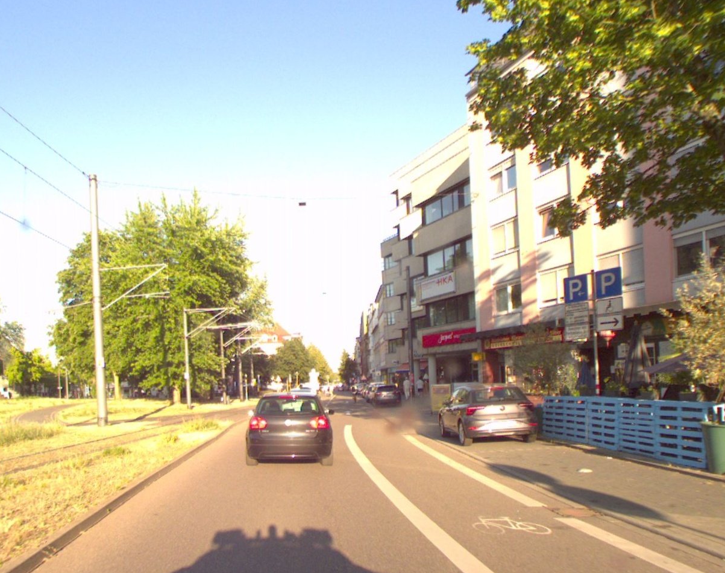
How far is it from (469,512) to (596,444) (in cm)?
661

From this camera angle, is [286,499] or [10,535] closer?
[10,535]

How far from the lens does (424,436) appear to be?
1698 centimetres

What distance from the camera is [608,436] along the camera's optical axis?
12412 millimetres

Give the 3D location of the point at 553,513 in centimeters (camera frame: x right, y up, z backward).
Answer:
(223, -269, -714)

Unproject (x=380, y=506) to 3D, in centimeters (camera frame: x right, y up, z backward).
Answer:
(21, -278, -732)

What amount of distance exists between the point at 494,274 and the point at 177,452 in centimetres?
2262

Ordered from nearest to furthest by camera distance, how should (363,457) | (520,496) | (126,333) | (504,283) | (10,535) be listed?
(10,535) → (520,496) → (363,457) → (504,283) → (126,333)

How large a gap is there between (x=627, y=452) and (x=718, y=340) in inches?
134

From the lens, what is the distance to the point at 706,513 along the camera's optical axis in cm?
700

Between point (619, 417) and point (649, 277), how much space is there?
13592mm

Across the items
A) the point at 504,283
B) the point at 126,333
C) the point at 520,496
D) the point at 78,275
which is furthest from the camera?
the point at 78,275

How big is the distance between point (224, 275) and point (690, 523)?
4248 centimetres

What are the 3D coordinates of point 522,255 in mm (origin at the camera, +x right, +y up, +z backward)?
(7269, 1231, -30442)

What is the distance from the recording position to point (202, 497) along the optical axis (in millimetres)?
7555

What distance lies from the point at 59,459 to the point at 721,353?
12198 millimetres

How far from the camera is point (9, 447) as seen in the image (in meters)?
14.7

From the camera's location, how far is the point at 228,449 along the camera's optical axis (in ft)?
44.5

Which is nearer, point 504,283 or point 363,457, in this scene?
point 363,457

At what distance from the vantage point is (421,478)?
962 cm

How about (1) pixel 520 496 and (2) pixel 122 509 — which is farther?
(1) pixel 520 496

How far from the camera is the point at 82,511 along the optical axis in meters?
6.09

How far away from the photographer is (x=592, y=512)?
287 inches
